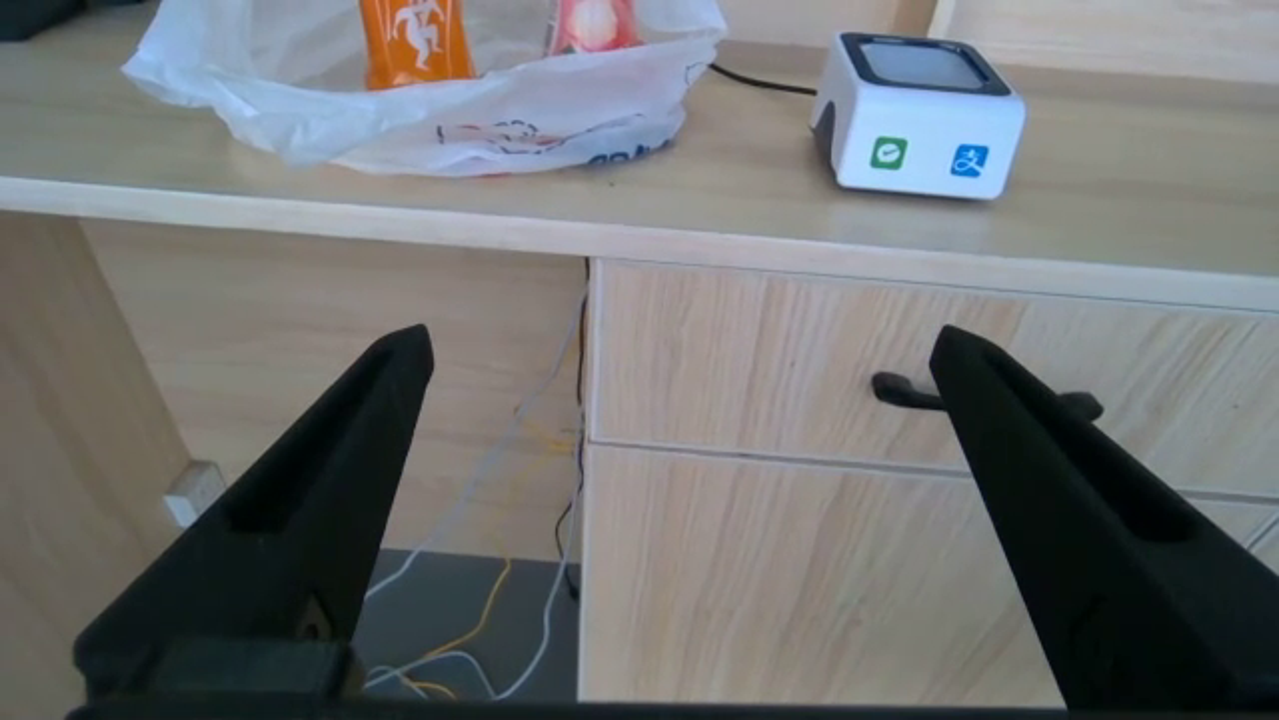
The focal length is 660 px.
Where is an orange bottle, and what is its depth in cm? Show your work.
Location: (420, 53)
Edge pixels: (368, 45), (464, 36)
Size in pixels = √((464 - 368)² + (45 - 36)²) = 96 px
True size ≈ 5.4 cm
Depth = focal length · true size / size in pixels = 660 · 5.4 / 96 = 37.1 cm
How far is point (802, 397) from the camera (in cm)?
38.6
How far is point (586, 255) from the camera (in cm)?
33.0
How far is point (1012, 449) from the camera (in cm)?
10.4
